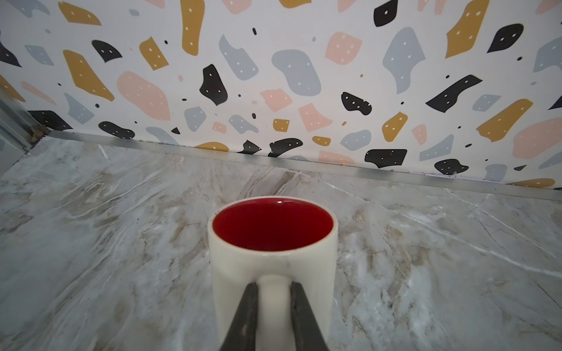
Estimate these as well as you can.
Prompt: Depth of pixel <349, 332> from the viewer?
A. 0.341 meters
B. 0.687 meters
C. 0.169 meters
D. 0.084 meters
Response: C. 0.169 meters

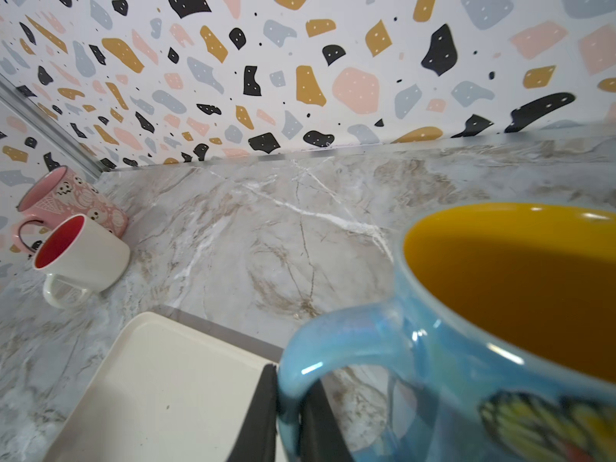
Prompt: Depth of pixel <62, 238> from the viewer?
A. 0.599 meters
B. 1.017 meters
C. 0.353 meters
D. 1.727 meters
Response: C. 0.353 meters

